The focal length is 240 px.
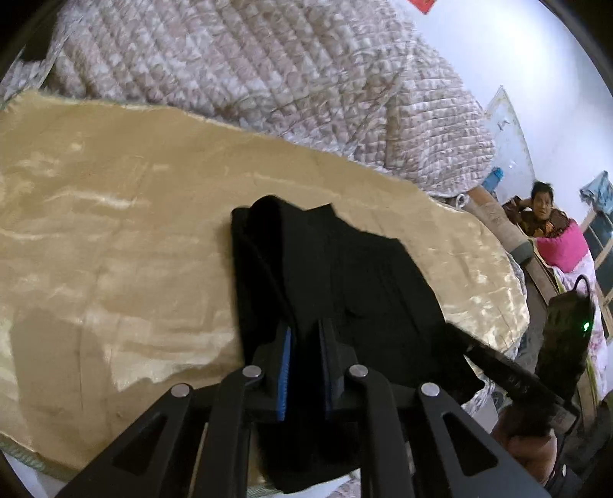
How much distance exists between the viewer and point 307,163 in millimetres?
367

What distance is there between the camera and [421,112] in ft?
1.586

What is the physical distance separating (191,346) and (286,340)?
0.059 metres

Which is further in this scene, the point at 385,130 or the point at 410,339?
the point at 385,130

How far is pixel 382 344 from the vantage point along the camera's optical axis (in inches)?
6.76

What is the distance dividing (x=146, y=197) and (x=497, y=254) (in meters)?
0.905

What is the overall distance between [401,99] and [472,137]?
445mm

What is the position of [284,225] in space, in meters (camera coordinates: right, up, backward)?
(-0.013, 0.025, -0.158)

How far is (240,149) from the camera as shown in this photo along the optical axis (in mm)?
313

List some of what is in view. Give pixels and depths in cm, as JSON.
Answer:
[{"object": "gold blanket", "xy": [114, 214], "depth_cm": 14.2}]

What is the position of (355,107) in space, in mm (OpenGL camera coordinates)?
(121, 358, -447)

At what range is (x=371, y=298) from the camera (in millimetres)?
198

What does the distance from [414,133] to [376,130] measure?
4.80 inches

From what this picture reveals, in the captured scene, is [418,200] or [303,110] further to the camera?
[418,200]

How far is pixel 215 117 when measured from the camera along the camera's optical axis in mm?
372

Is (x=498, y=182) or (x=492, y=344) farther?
(x=498, y=182)

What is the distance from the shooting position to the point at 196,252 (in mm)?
158

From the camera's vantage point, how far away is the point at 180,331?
0.117 m
